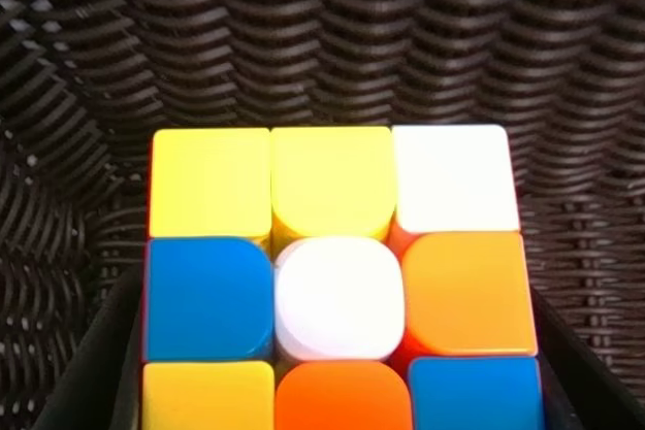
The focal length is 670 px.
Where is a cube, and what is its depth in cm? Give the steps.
Pixel: (339, 312)
Edge pixels: (275, 298), (404, 298)
Apparent size = 404 - 275 = 129 px
Real size ≈ 1.9 cm
Distance from the camera = focal length · real size / apparent size = 670 · 1.9 / 129 = 9.9 cm
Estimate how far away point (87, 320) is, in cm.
20.8
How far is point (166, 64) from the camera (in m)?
0.163
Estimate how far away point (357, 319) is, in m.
0.097
